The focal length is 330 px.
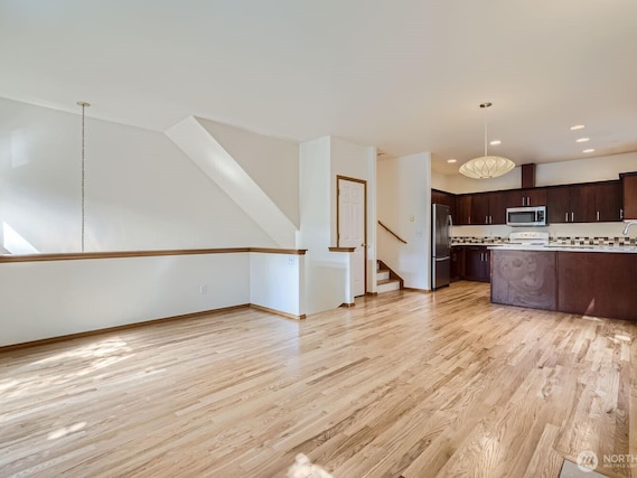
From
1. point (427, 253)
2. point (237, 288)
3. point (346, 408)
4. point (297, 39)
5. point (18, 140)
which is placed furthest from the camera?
point (427, 253)

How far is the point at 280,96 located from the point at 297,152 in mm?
2073

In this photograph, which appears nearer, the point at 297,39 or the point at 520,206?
the point at 297,39

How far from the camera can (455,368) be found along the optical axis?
280 centimetres

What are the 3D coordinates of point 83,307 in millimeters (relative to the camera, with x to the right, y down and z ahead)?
(-2783, 810, 3935)

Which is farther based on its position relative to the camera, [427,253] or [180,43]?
[427,253]

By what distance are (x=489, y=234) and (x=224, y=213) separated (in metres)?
6.45

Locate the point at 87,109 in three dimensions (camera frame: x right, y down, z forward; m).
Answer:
(-2.87, -1.62, 4.13)

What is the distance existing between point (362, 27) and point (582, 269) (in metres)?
4.47

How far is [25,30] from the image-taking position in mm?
2579

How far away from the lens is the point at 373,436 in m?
1.89

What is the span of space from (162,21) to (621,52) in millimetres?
3880

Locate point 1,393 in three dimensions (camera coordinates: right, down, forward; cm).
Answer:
(-240, 117, 253)

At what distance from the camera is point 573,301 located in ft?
15.2

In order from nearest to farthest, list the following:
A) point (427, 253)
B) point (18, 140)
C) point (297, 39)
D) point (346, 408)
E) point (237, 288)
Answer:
point (346, 408), point (297, 39), point (18, 140), point (237, 288), point (427, 253)

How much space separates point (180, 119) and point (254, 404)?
150 inches

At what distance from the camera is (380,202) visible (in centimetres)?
734

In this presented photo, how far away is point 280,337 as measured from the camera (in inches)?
148

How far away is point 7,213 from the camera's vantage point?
3.80 metres

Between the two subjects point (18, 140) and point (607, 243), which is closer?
point (18, 140)

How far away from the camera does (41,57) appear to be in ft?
9.73

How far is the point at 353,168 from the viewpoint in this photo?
592 cm

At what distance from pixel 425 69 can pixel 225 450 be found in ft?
11.4
